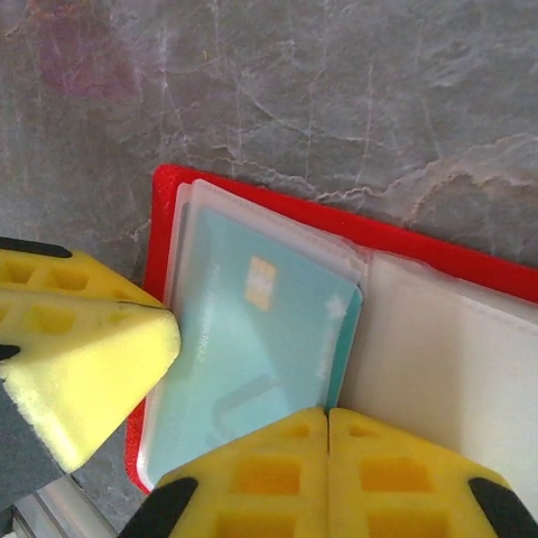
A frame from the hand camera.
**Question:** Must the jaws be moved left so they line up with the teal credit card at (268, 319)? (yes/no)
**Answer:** Yes

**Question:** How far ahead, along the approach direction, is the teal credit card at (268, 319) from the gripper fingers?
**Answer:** 0.014 metres

